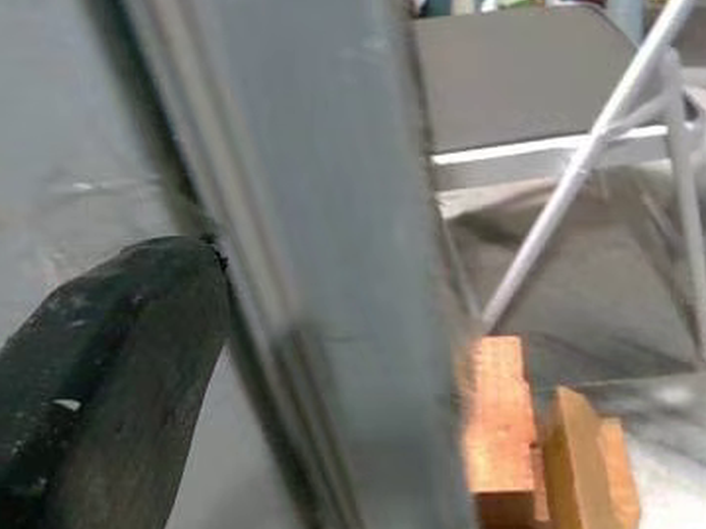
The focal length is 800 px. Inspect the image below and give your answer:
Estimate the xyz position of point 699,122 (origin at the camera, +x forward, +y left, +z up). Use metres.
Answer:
(0.846, -0.378, 0.155)

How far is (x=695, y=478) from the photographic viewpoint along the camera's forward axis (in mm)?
930

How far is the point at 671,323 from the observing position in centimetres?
109.7

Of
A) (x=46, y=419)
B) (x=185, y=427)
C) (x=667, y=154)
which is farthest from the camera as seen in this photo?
(x=667, y=154)

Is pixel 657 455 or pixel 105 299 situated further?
pixel 657 455

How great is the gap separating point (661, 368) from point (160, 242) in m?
1.054

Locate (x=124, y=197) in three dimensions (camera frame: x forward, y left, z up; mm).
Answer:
(120, 33, 10)

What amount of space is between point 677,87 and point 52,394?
0.821 m

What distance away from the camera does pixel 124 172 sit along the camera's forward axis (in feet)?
0.388

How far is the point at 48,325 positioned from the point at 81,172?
0.047m

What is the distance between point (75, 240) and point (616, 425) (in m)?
0.973

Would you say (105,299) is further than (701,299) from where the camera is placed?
No

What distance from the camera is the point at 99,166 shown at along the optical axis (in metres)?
0.118

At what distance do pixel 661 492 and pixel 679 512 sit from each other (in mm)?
30

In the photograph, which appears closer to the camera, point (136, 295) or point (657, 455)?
point (136, 295)

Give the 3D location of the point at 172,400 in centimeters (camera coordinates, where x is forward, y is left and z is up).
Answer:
(8.6, 1.9, -1.4)

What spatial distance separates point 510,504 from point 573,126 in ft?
1.285

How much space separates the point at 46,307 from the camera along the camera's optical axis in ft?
0.265

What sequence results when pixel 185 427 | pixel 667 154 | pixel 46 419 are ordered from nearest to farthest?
pixel 46 419, pixel 185 427, pixel 667 154

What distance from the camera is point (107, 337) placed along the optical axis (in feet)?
0.250

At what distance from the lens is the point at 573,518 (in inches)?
33.85

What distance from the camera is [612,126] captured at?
0.802 metres

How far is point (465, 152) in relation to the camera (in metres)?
0.828
